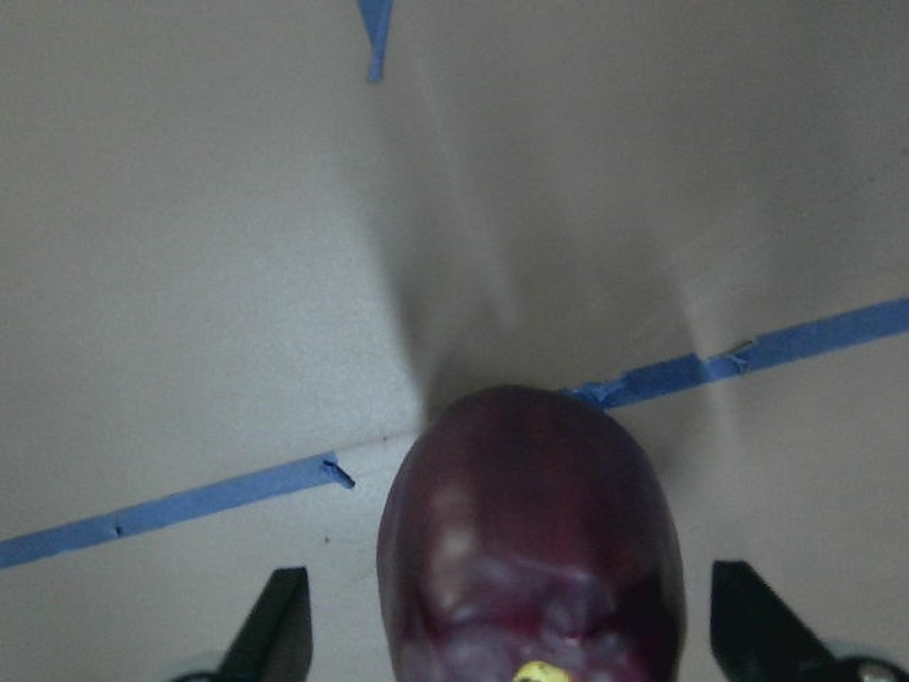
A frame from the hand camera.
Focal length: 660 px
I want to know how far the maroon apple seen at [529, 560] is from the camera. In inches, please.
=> roughly 5.0 in
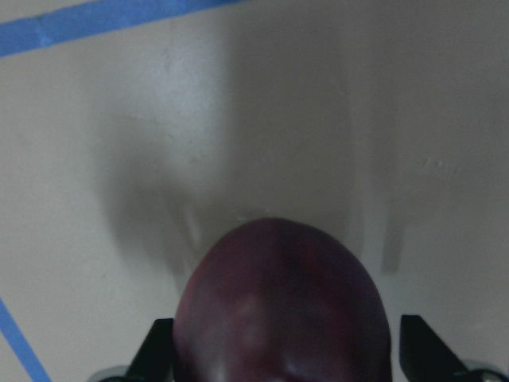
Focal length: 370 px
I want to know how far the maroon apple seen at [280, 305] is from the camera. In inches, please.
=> roughly 4.6 in
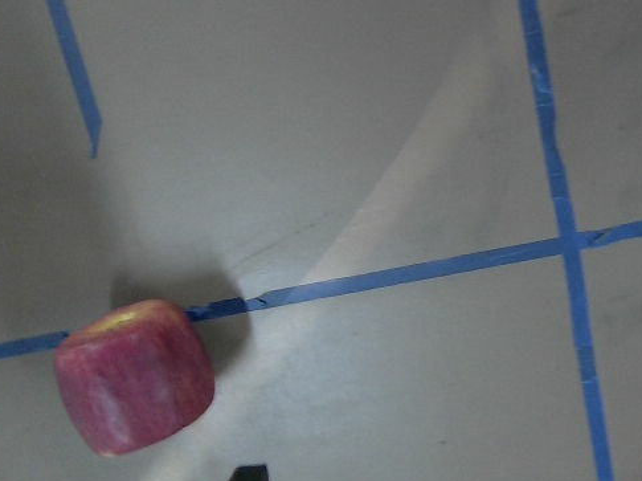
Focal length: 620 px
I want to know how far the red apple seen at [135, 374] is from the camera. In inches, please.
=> roughly 12.1 in
